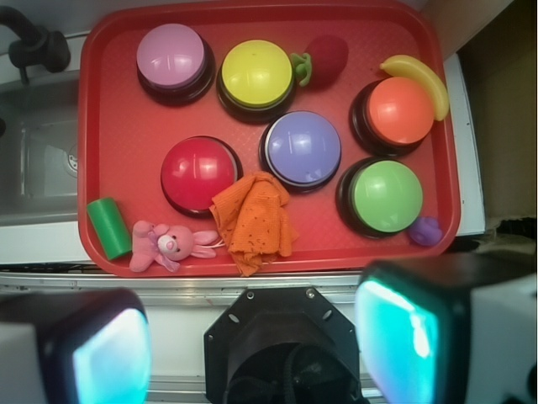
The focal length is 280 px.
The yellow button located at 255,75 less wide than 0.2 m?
yep
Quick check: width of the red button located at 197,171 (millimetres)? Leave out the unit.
82
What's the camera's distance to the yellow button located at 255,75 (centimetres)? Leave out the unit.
27.4
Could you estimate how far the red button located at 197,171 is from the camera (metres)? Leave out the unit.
0.272
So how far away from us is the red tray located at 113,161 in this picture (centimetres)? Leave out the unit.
30.3
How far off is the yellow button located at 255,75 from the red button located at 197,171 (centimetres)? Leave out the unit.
11.1
